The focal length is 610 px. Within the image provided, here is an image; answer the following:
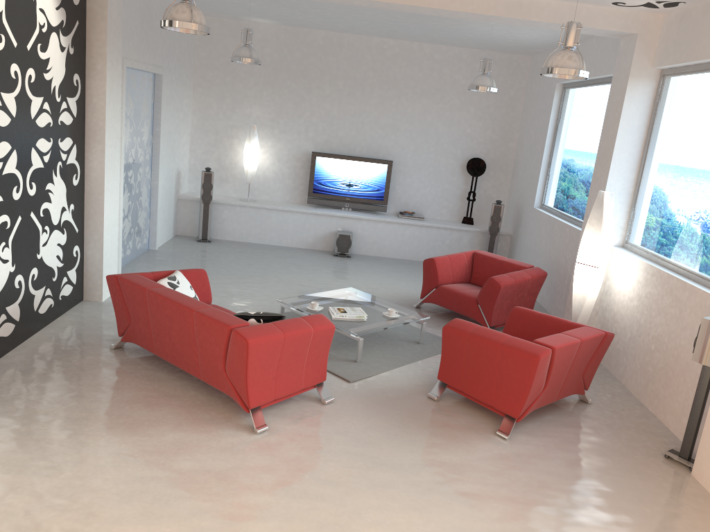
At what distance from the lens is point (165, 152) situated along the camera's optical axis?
8.98m

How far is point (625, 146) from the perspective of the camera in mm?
6232

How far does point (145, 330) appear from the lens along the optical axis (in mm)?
4960

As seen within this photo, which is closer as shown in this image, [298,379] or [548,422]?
[298,379]

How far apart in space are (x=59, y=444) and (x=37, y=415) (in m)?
0.44

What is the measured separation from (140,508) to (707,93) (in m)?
5.41

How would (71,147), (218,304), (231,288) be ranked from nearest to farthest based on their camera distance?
(71,147) → (218,304) → (231,288)

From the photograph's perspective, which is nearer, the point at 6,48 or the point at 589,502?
the point at 589,502

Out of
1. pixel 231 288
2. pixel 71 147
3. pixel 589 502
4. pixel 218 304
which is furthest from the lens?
pixel 231 288

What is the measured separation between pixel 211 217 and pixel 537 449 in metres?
7.00

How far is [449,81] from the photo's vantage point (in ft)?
33.4

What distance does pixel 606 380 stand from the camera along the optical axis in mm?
5989

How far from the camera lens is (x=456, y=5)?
19.3 ft

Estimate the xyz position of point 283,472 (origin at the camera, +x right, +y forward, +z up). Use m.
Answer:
(-0.45, 3.86, -1.30)

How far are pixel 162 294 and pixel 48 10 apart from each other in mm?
2646

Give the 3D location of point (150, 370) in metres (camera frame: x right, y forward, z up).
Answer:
(-1.68, 5.05, -0.86)

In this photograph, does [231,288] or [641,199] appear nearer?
[641,199]

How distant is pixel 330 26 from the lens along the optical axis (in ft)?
30.9

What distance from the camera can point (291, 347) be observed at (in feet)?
14.6

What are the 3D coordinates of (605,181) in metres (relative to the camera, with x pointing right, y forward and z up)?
(2.59, 6.35, 0.87)

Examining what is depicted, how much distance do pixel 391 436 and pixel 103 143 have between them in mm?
4082

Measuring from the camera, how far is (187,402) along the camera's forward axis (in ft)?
15.1

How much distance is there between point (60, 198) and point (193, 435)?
2895 mm
